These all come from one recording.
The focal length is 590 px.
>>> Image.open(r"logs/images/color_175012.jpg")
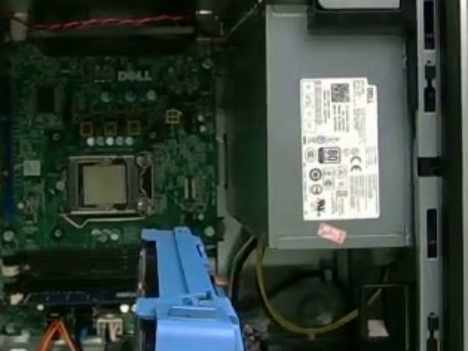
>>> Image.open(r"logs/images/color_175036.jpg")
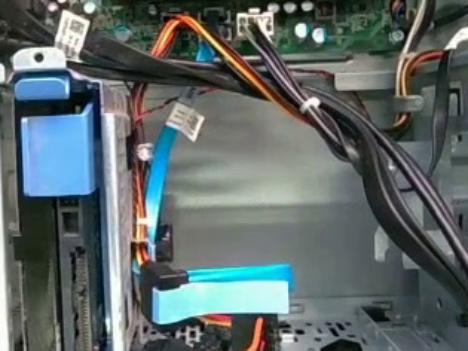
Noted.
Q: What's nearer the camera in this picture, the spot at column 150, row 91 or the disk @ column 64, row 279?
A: disk @ column 64, row 279
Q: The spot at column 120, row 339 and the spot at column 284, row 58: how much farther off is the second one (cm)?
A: 12.7
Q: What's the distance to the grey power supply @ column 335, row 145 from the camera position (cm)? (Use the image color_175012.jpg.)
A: 33.3
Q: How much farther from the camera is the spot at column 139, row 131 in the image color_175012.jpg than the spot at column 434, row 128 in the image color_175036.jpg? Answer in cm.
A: 17.9
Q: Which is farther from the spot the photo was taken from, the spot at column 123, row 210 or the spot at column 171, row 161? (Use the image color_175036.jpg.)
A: spot at column 171, row 161
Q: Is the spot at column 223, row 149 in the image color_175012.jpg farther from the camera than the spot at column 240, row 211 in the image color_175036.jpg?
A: Yes.
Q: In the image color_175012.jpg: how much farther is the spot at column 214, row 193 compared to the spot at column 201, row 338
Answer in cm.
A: 33.5
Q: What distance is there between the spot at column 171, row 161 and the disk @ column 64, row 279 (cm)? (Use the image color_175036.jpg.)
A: 15.9
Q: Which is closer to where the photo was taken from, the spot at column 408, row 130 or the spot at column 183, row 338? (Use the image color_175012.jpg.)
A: spot at column 183, row 338
